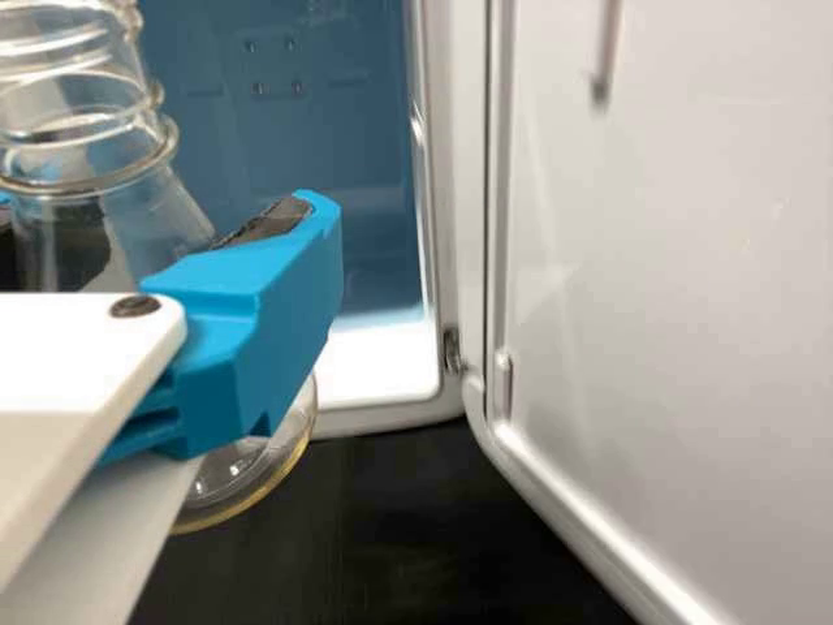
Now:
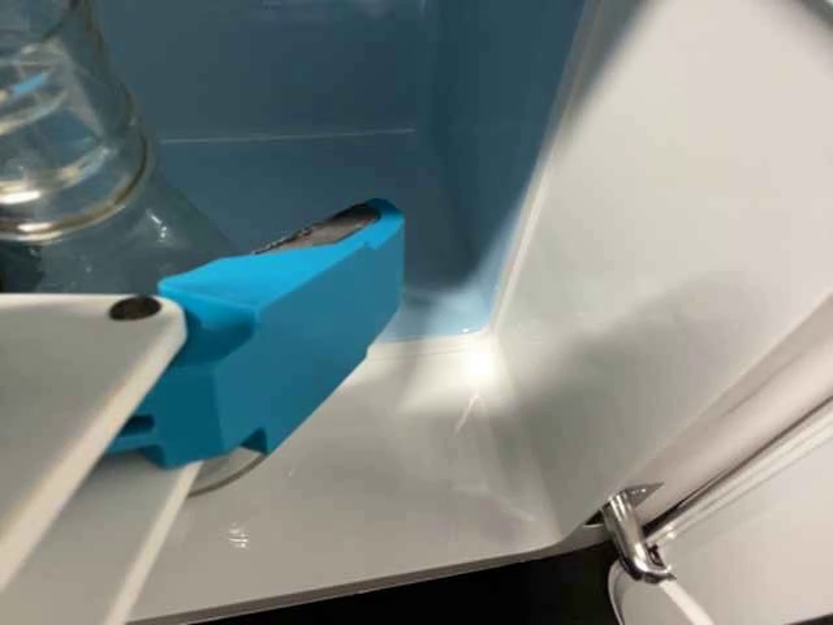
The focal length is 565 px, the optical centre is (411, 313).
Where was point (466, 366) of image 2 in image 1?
[410, 336]
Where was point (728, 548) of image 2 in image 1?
[468, 331]
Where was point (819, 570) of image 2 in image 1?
[477, 312]
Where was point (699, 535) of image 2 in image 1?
[464, 335]
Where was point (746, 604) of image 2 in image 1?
[478, 354]
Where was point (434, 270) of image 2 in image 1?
[402, 302]
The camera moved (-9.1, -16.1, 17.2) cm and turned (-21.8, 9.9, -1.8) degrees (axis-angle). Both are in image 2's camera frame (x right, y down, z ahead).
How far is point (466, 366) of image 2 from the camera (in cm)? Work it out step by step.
Match in image 1: (410, 336)
Lens distortion: small
Corrected for the turn = (410, 336) rotated by (21.8, -9.9, 1.8) degrees = (310, 110)
Shift in y = 110 - 366 = -256 px
Pixels from centre = 110 - 313 = -203 px
Depth = (focal length * move down - pixels from centre * move ahead) / shift = (565 * (-16.1) - (-203) * 17.2) / (-256) = (-9096.5 - (-3491.6)) / (-256) = -5604.9 / (-256) = 21.9 cm
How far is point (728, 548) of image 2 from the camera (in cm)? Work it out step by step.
Match in image 1: (468, 331)
Lens distortion: small
Corrected for the turn = (468, 331) rotated by (21.8, -9.9, 1.8) degrees = (372, 108)
Shift in y = 108 - 548 = -440 px
Pixels from centre = 108 - 313 = -205 px
Depth = (focal length * move down - pixels from centre * move ahead) / shift = (565 * (-16.1) - (-205) * 17.2) / (-440) = (-9096.5 - (-3526)) / (-440) = -5570.5 / (-440) = 12.7 cm
